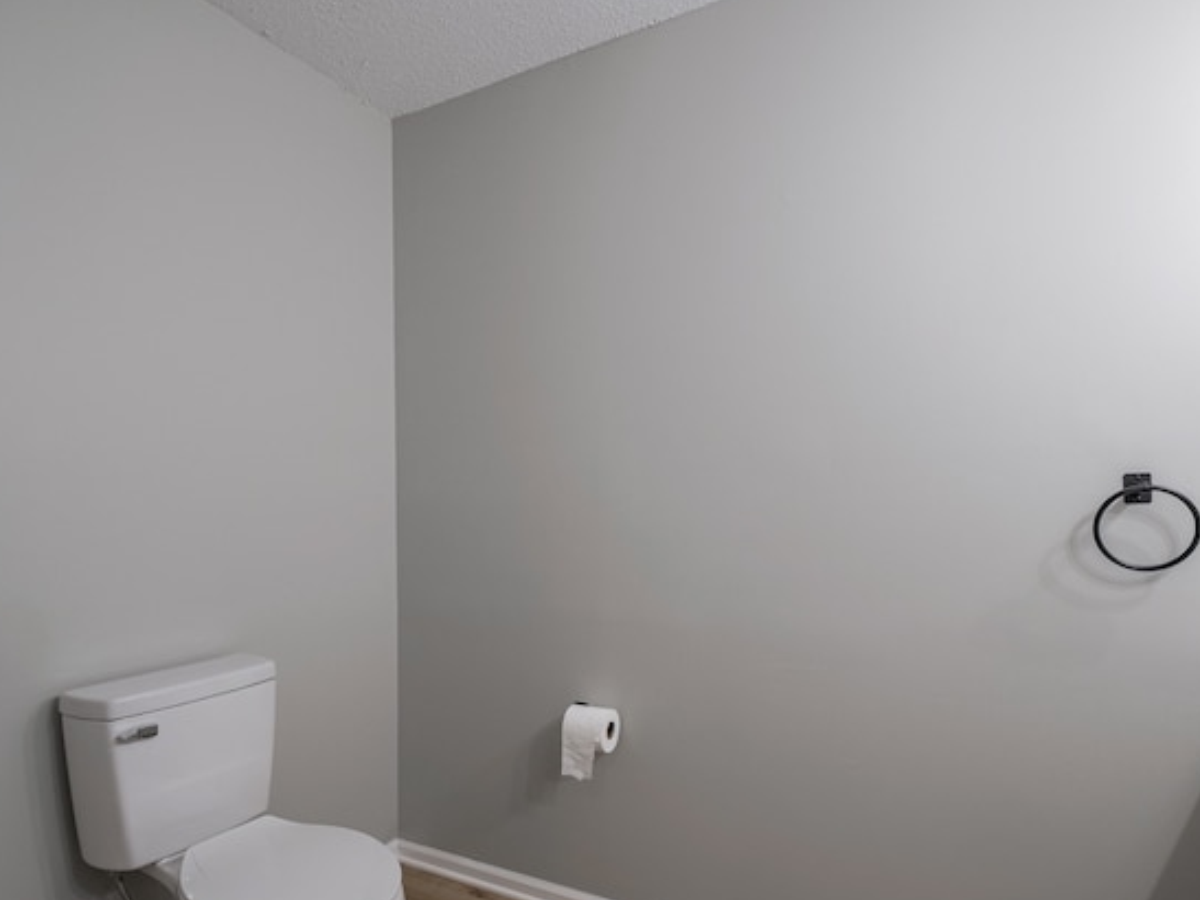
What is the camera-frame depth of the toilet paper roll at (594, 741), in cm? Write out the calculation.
Edge pixels: (585, 703), (585, 780)
Physical size across the view ≈ 20.7 cm
Size in the image = 780 − 703 = 77 px
Focal length ≈ 710 px
Distance = focal length × physical size / size in the image = 710 × 20.7 / 77 = 190.9 cm
